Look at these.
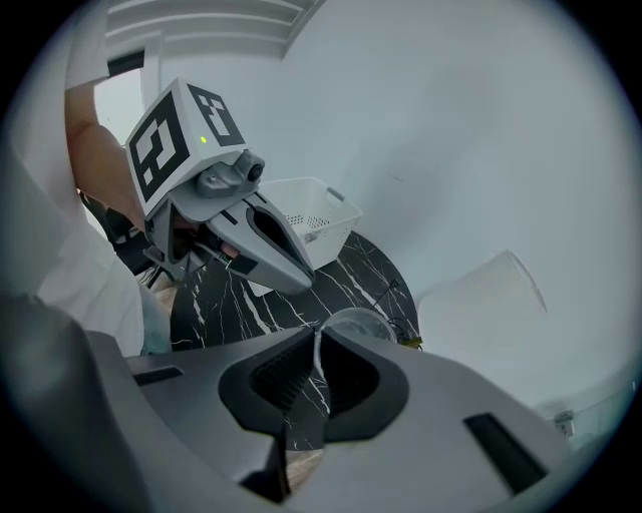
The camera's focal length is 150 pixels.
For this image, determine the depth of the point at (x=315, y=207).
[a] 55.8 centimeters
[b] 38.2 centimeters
a
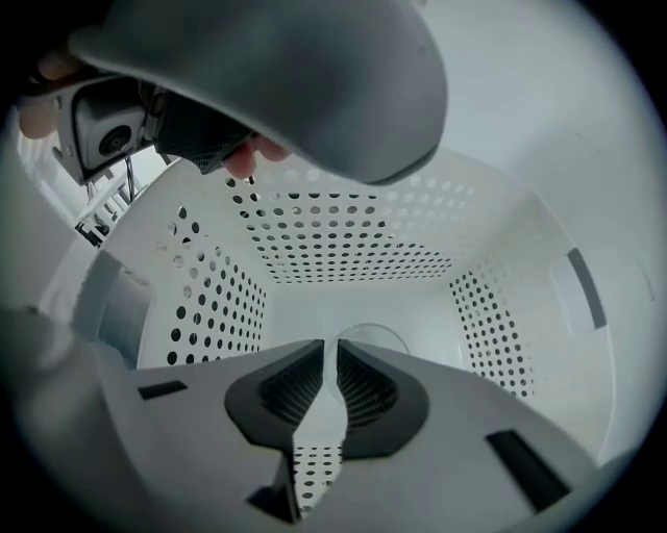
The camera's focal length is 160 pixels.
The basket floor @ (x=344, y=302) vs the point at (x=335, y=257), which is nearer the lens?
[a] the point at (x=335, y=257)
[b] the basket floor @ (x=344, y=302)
a
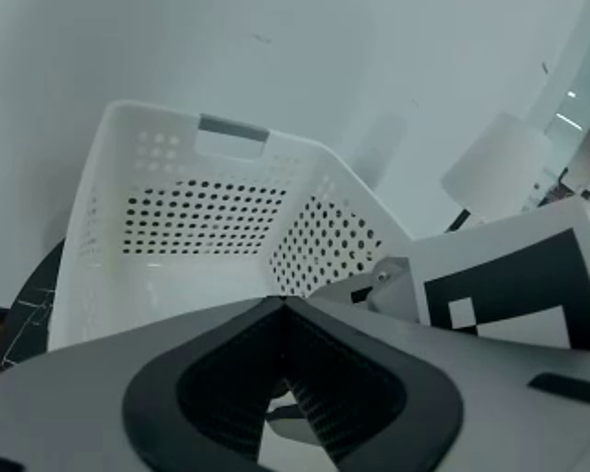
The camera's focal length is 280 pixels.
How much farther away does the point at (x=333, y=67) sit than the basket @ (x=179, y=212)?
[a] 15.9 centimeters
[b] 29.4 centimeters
a
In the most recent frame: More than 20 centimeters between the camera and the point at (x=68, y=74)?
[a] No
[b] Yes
b
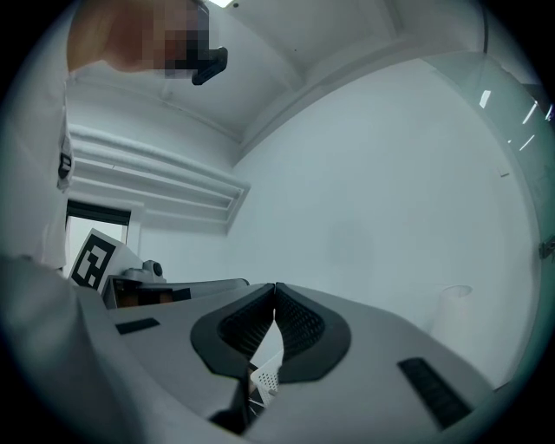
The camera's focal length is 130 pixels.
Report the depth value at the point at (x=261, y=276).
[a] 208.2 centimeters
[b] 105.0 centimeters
b
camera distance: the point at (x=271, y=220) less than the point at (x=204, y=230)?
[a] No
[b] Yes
b
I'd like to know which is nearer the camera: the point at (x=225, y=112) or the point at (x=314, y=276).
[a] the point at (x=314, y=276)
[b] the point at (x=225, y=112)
a
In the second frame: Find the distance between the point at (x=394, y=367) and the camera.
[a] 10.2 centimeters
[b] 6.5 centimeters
b
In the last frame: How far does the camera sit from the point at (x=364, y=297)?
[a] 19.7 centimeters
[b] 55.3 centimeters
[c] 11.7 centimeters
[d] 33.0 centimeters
b
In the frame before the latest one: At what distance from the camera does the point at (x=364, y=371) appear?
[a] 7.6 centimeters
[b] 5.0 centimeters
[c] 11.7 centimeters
a
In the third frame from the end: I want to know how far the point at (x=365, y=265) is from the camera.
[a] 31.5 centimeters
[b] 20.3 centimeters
b
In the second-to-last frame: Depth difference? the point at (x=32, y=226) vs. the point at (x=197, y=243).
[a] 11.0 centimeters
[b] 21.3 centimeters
a
